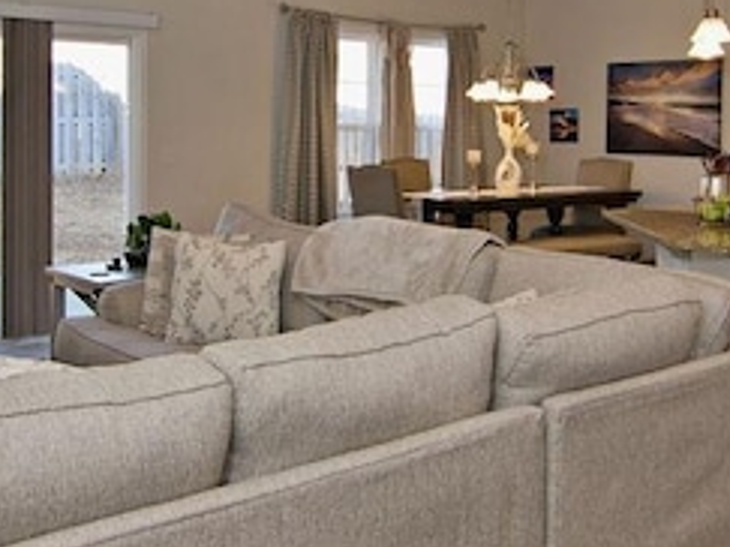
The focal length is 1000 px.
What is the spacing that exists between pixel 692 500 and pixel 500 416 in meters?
0.77

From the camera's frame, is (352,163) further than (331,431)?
Yes

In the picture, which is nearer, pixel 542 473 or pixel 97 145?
pixel 542 473

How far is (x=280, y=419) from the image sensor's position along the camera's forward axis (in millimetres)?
1930

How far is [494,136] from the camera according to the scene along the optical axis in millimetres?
8881

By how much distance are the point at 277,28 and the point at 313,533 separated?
5910 mm

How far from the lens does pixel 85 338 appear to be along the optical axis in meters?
4.34

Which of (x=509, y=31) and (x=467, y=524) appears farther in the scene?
(x=509, y=31)

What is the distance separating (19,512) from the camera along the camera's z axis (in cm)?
160

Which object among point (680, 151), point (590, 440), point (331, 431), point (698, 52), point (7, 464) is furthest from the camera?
point (680, 151)

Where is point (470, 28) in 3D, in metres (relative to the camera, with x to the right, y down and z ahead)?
(0.91, -2.14, 8.58)

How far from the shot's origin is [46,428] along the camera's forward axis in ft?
5.43

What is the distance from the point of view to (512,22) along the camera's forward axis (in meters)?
8.97

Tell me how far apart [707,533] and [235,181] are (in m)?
5.01

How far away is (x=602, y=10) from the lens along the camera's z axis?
8.43m

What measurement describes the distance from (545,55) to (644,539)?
6.92 meters

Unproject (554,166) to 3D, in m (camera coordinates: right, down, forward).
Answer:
(1.70, -0.98, 9.03)

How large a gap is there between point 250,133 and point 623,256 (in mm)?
2769

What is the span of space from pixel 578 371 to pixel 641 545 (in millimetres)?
500

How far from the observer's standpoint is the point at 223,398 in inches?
73.3

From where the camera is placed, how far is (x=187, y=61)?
22.6 feet

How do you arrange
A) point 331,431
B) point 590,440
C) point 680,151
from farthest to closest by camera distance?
point 680,151 > point 590,440 > point 331,431

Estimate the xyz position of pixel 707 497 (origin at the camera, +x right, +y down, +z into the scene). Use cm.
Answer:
(92, 59, 278)
